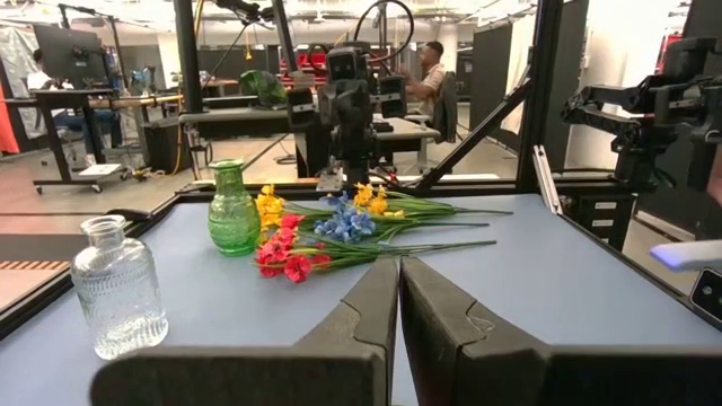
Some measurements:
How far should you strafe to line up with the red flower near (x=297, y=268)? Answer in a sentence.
Seen from the wrist camera, the red flower near (x=297, y=268) is offset from the fingertips by 9.5 cm to the left.

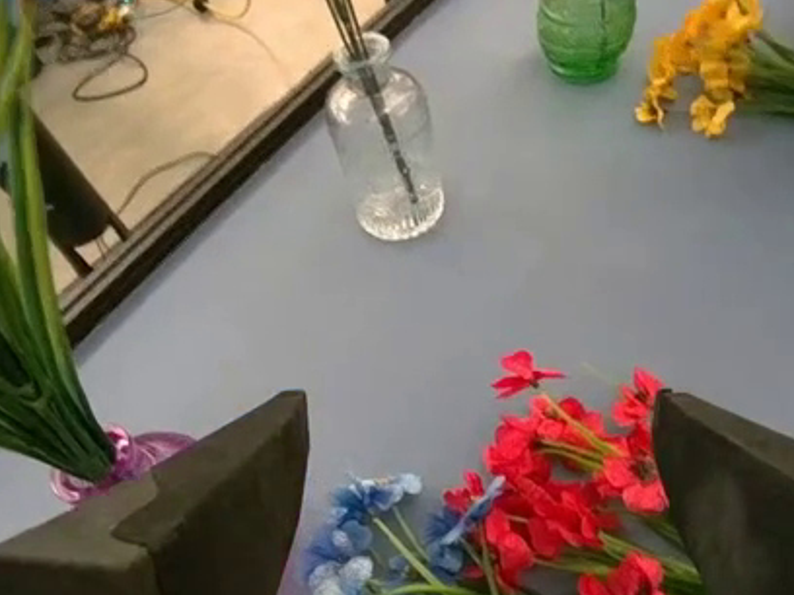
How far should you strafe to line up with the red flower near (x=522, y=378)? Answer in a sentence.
Seen from the wrist camera, the red flower near (x=522, y=378) is offset from the fingertips by 3.6 cm to the right.

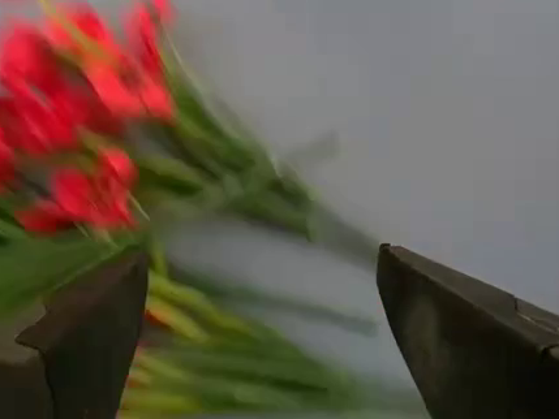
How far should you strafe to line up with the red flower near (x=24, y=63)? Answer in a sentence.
Seen from the wrist camera, the red flower near (x=24, y=63) is offset from the fingertips by 10.9 cm to the left.

